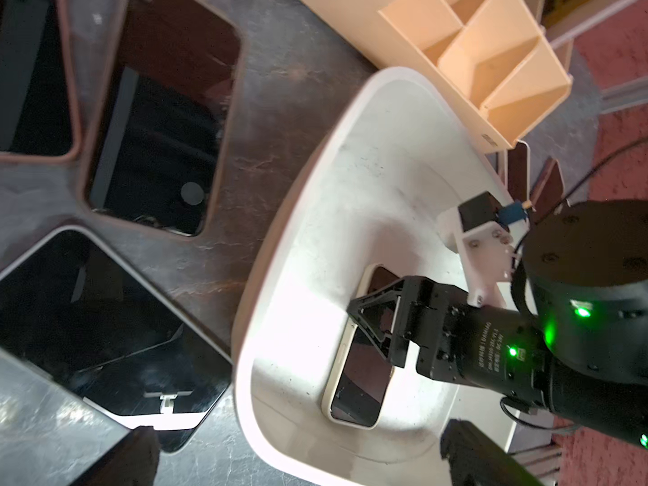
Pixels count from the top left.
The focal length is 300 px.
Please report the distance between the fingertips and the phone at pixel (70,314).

The distance from the fingertips to the phone at pixel (70,314) is 0.168 metres.

